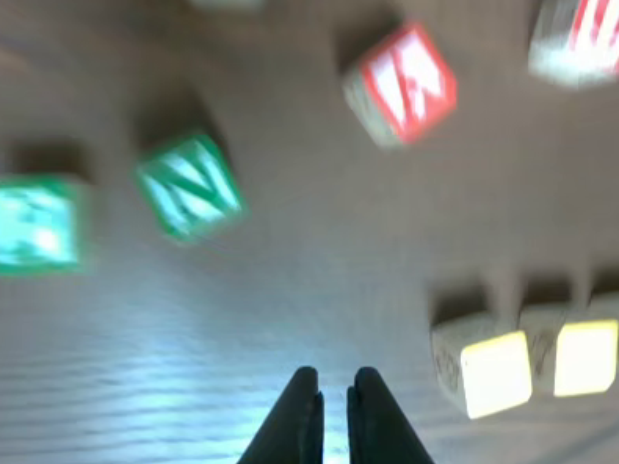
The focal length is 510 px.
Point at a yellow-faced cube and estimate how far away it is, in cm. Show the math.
Location: (586, 339)
Opposite edges: (584, 394), (588, 322)
Span in pixels = √((588 - 584)² + (394 - 322)²) = 72 px
Actual span ≈ 3.2 cm
Distance = focal length × actual span / span in pixels = 510 × 3.2 / 72 = 22.7 cm
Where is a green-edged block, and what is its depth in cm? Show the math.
Location: (187, 177)
Opposite edges: (169, 146), (212, 231)
Span in pixels = √((212 - 169)² + (231 - 146)²) = 95 px
Actual span ≈ 3.4 cm
Distance = focal length × actual span / span in pixels = 510 × 3.4 / 95 = 18.3 cm
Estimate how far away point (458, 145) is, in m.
0.24
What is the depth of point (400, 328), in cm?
23.6
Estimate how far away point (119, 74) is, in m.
0.20
